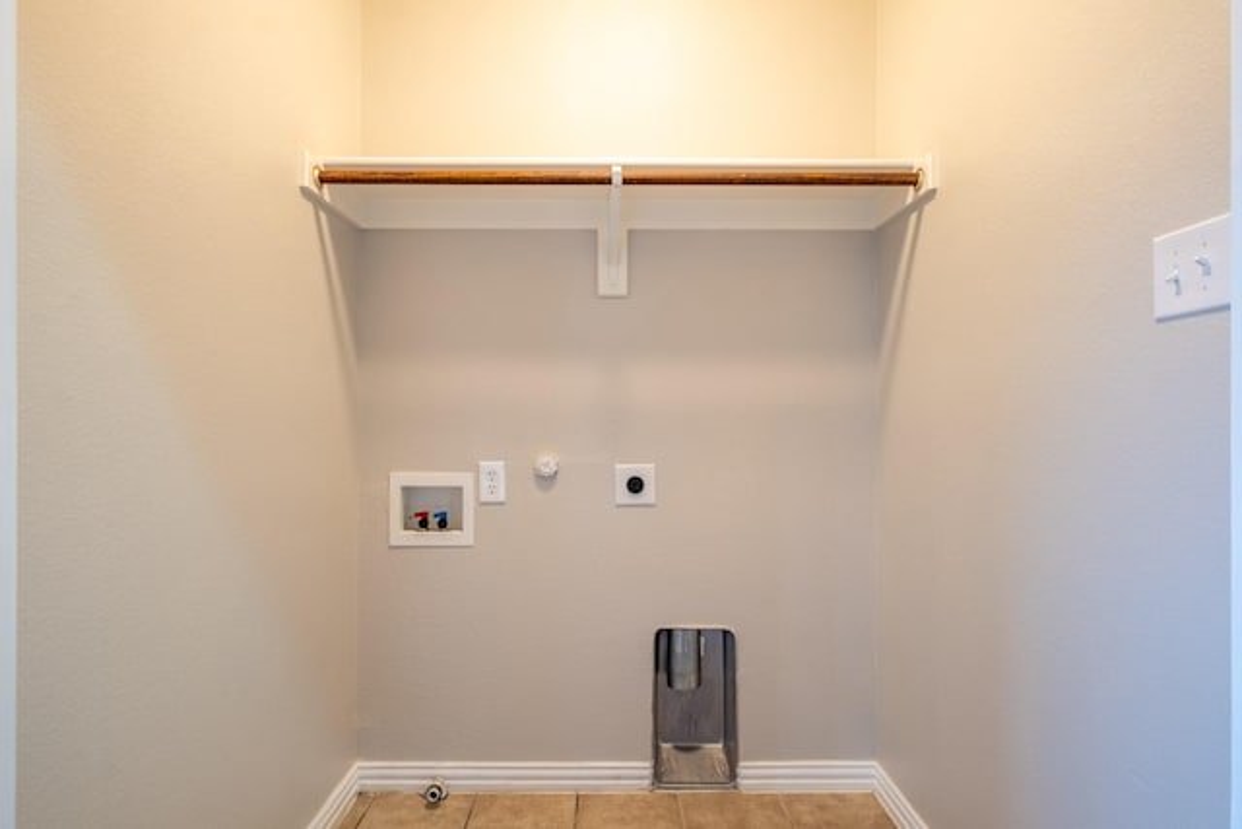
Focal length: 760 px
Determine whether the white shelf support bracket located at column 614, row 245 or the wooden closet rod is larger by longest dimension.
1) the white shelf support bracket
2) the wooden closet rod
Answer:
2) the wooden closet rod
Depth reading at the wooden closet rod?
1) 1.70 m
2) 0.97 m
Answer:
1) 1.70 m
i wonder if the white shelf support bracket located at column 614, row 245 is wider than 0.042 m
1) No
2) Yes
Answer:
2) Yes
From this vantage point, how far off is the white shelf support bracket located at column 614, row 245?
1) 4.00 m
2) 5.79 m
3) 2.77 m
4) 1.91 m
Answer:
4) 1.91 m
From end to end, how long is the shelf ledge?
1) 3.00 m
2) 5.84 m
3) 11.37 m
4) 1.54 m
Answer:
4) 1.54 m
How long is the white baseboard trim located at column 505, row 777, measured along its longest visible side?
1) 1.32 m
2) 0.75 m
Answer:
2) 0.75 m
